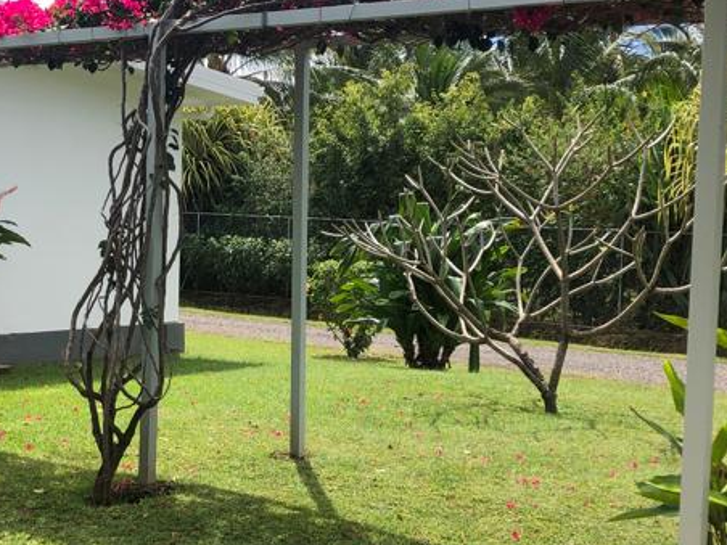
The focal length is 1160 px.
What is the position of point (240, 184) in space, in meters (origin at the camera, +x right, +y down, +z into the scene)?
(-2.62, -1.87, 24.50)

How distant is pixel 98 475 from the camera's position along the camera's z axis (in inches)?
267

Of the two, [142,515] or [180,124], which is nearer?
[142,515]

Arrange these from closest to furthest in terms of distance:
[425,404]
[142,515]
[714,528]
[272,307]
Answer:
[714,528]
[142,515]
[425,404]
[272,307]

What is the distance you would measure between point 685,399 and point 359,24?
3.55m

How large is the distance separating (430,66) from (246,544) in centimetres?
2160

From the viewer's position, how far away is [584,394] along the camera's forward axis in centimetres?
1185

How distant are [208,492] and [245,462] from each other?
34.6 inches

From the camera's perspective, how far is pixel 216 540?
5964mm

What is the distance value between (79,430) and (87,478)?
5.43 feet

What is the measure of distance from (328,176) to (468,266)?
12.5 metres

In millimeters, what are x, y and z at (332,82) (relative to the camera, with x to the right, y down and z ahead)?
(-829, -4887, 30011)

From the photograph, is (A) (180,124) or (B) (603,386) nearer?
(B) (603,386)

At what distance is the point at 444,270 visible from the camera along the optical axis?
38.4 feet

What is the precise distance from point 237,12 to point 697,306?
3.82 metres

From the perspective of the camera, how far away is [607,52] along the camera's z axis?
28399mm

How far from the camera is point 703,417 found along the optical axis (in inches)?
153

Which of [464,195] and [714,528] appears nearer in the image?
[714,528]

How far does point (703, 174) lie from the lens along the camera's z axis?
3861mm

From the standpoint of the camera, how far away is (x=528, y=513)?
6864mm

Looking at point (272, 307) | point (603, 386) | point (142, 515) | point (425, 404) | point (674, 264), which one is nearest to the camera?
point (142, 515)

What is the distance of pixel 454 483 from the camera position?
7.58m

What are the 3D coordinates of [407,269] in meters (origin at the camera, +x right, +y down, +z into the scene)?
(0.40, -0.03, 10.82)
